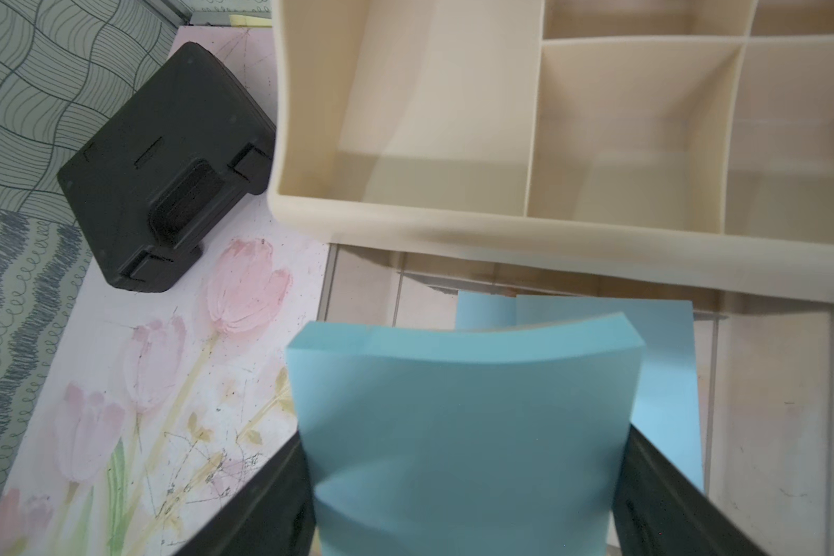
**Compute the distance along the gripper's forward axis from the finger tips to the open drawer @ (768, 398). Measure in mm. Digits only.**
148

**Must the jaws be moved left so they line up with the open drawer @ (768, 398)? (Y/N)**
N

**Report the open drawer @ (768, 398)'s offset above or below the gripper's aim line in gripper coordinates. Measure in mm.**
150 down

